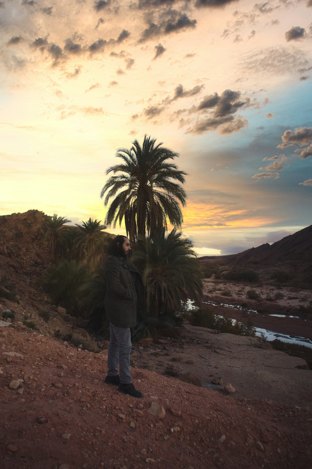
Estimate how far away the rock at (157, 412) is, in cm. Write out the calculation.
Opposite edges: (150, 405), (164, 416)
Physical size ≈ 22.6 cm
Size in the image = √((164 - 150)² + (416 - 405)²) = 18 px
Focal length ≈ 320 px
Depth = focal length × physical size / size in the image = 320 × 22.6 / 18 = 401.8 cm
